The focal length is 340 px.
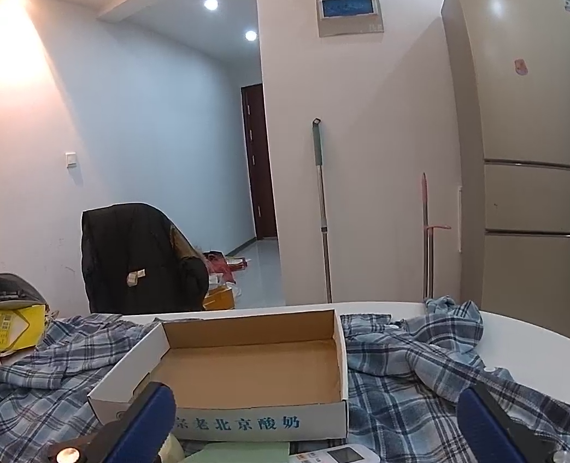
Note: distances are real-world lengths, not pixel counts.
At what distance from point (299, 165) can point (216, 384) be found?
1.445 metres

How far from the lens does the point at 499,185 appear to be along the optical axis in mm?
981

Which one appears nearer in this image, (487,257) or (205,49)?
(487,257)

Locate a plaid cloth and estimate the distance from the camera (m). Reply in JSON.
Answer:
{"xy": [424, 416], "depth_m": 0.236}

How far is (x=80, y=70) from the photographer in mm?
1824

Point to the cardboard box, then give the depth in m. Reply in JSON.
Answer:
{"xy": [249, 378], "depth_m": 0.340}

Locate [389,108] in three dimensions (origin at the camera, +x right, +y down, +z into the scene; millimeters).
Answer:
(484, -611, 1495)

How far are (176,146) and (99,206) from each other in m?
1.149

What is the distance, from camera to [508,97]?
0.904 meters

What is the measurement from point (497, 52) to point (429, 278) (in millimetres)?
985

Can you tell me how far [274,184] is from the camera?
1.739m

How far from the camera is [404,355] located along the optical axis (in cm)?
30.2

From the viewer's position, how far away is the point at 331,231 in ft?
5.517

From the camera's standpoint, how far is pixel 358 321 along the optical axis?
43.9 cm

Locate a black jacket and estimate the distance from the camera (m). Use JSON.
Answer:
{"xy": [140, 263], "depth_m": 1.467}

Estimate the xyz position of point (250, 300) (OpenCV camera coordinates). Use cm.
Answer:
(-27.4, 53.8, 259.5)

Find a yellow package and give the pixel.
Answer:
(6, 326)

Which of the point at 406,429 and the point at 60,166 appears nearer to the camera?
the point at 406,429

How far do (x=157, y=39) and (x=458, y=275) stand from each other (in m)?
3.115

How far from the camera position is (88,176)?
1985 millimetres

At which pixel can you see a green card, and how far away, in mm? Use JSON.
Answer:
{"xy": [238, 455], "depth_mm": 187}

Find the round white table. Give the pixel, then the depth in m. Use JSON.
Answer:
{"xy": [560, 361], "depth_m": 0.274}

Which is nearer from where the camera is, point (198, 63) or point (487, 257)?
point (487, 257)
